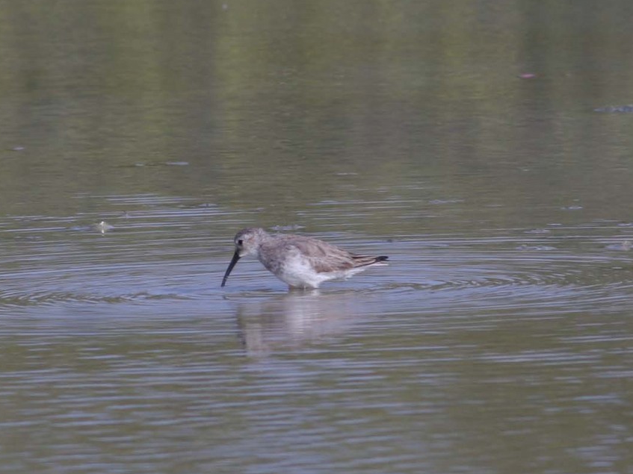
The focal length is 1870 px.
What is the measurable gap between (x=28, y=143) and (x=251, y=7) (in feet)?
48.4

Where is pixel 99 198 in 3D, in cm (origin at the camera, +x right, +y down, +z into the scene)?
(-207, -37, 1783)

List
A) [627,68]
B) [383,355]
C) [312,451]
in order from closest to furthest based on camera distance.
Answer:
[312,451] < [383,355] < [627,68]

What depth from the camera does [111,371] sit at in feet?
34.9

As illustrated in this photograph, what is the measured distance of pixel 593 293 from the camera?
12.6m

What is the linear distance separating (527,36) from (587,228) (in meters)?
16.8

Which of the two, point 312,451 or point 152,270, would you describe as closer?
point 312,451

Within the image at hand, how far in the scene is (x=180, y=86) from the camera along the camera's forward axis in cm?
2690

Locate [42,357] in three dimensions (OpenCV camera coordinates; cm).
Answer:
(-163, 71, 1107)

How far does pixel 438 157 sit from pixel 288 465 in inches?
458

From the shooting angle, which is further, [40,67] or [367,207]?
[40,67]

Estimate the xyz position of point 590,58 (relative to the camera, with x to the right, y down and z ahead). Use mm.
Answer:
(4224, -2751, 28925)

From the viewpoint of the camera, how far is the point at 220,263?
1432 cm

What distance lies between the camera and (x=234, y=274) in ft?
47.1

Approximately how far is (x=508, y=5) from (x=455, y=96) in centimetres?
1125

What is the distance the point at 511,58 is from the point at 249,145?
29.4ft

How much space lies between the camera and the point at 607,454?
28.5 ft

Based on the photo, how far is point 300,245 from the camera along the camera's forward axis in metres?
13.2

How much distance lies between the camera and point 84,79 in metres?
27.9

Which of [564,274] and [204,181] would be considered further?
[204,181]

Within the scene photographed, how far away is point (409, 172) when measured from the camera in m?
18.9

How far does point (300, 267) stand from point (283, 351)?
80.6 inches

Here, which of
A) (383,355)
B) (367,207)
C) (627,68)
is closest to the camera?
(383,355)
